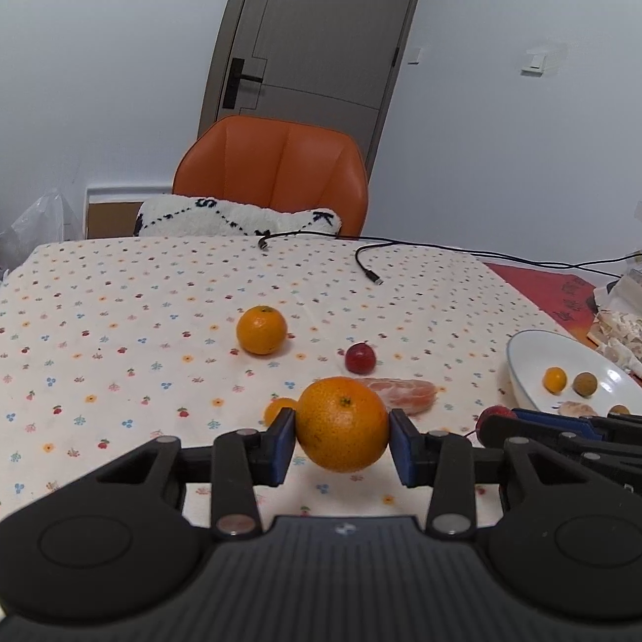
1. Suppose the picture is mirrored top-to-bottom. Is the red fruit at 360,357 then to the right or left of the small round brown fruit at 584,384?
left
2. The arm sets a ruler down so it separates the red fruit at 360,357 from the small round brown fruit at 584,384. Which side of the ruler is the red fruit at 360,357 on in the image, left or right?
left
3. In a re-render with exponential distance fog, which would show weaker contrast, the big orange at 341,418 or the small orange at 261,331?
the small orange
